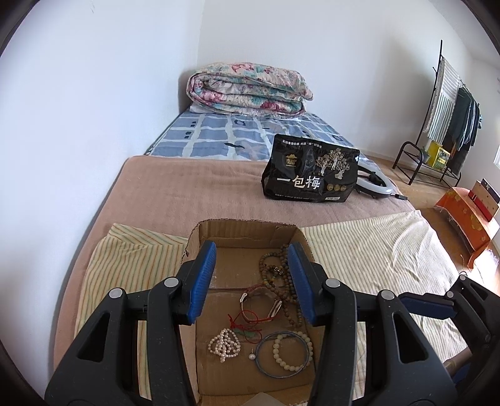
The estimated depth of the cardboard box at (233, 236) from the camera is 31 cm.
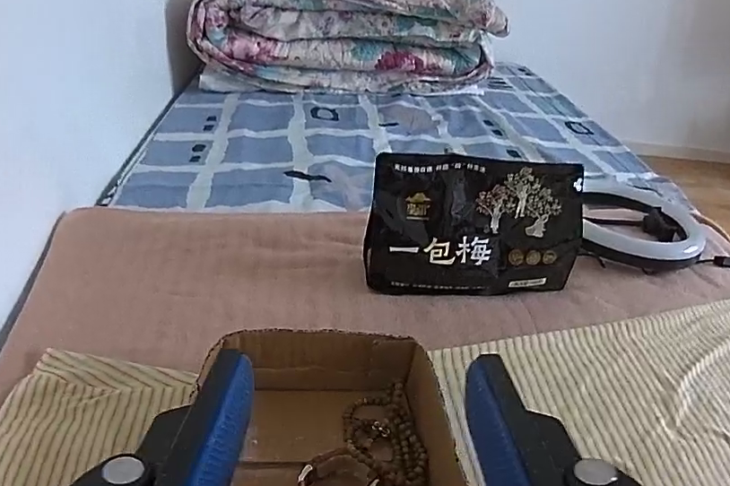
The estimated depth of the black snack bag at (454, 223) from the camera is 57 cm.
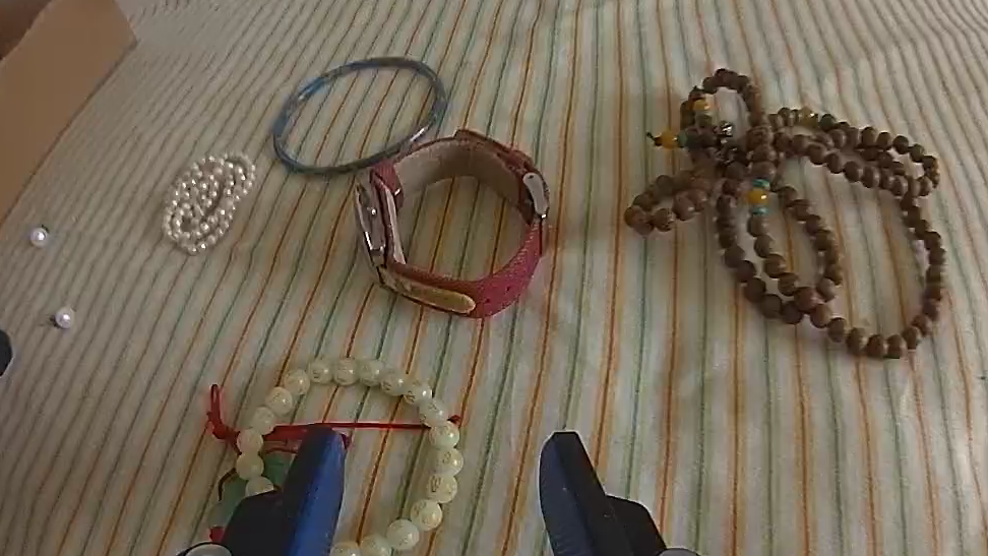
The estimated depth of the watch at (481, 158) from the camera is 20 cm.
